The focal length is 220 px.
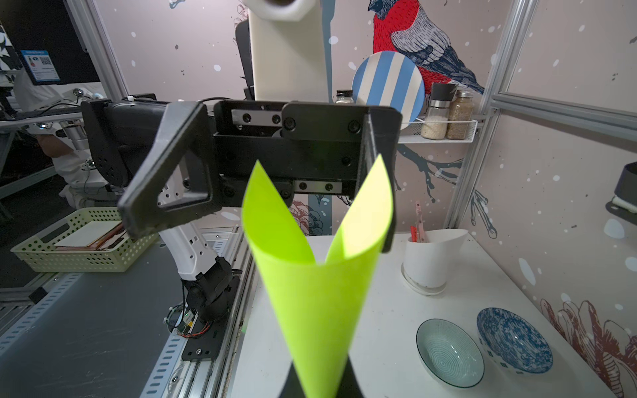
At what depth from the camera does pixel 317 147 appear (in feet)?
0.490

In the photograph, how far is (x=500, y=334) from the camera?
0.479m

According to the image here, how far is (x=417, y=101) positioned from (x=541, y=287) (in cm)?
53.8

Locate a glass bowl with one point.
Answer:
(450, 352)

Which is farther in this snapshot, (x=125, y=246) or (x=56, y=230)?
(x=56, y=230)

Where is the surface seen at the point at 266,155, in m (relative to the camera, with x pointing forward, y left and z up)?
(0.152, 0.036, 0.026)

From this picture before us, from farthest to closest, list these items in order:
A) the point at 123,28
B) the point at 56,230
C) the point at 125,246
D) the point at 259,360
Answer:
the point at 56,230
the point at 125,246
the point at 123,28
the point at 259,360

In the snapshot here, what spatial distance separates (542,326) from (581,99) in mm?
467

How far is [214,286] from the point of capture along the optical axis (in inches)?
18.64

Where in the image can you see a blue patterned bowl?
(513,339)

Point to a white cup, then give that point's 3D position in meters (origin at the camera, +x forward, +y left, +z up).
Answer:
(427,258), at (0.525, -0.253, -0.135)

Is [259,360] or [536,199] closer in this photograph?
[259,360]

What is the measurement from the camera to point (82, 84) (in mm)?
630

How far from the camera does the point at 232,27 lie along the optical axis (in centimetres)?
55.0

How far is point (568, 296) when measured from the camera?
0.498 metres

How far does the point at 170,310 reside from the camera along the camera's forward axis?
51.8 centimetres

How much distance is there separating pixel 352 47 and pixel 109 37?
599mm

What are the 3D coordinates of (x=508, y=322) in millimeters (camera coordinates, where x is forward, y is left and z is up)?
(479, -405, -252)

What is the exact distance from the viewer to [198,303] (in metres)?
0.464

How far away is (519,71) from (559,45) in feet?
0.293

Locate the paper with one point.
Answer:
(317, 293)
